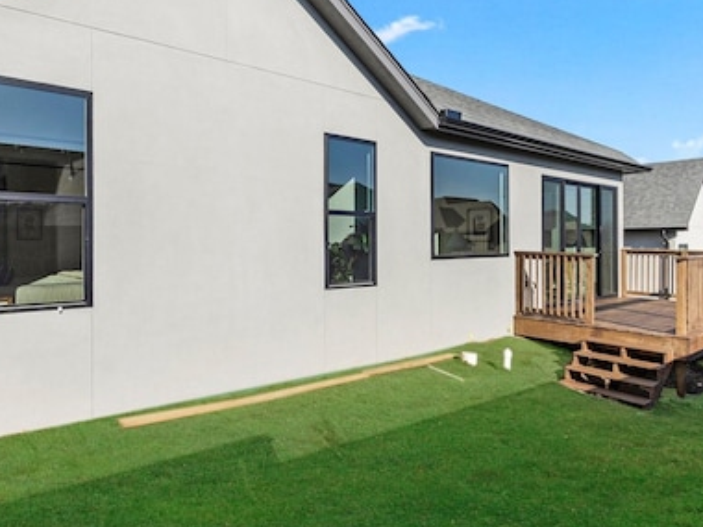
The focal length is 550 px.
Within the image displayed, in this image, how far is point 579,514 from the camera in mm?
3944

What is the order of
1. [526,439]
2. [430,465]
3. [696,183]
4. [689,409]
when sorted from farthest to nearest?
[696,183], [689,409], [526,439], [430,465]

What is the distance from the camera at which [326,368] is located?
7.07 metres

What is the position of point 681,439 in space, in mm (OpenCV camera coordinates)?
(3179, 1714, 5845)

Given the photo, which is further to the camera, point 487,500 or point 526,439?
point 526,439

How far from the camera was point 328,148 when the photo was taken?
7.12 m

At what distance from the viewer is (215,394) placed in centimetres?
588

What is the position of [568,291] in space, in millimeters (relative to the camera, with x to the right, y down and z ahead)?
(3308, 421, 9012)

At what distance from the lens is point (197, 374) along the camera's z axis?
5719mm

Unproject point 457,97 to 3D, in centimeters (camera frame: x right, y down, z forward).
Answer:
(214, -348, 1168)

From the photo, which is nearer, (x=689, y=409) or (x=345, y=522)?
(x=345, y=522)

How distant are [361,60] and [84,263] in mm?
4722

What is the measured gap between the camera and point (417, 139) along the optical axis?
8402mm

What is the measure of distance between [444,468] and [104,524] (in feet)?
8.49

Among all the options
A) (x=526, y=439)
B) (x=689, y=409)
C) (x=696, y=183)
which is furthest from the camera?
(x=696, y=183)

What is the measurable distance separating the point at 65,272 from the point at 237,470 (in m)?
2.35

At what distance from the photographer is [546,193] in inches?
431

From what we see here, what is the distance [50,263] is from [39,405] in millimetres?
1256

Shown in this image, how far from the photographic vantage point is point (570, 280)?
29.5 ft

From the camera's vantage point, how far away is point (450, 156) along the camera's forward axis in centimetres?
899

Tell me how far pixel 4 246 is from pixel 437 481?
4.01 m

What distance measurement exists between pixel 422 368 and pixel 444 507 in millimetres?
3757
